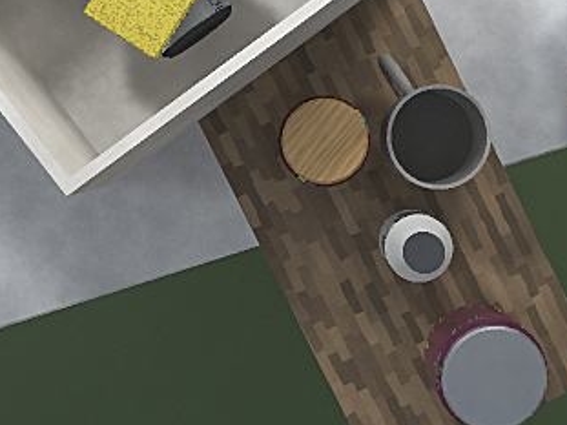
Input: Which of the surface at column 39, row 19 or the surface at column 88, row 181 is the shorter distance from the camera?
Output: the surface at column 88, row 181
Input: Please report the distance between the lens and the jar near column 323, row 141.
Output: about 1.032 metres
Input: What's the camera's distance to the bottle near column 416, row 245?
Output: about 1.022 metres
Input: What's the distance from my viewpoint to the surface at column 195, row 30?
Output: about 1.083 metres
Input: Quick check: how far is the bottle near column 416, row 245 from the jar near column 323, row 141?
Output: about 0.101 metres
Input: What depth would a depth sensor at the camera report for the surface at column 509, row 19?
Output: about 1.148 metres
Input: So how far is the surface at column 88, row 181 from the surface at column 48, row 99?
Output: about 0.178 metres
Input: What's the depth to the surface at column 48, row 99?
Output: about 1.105 metres
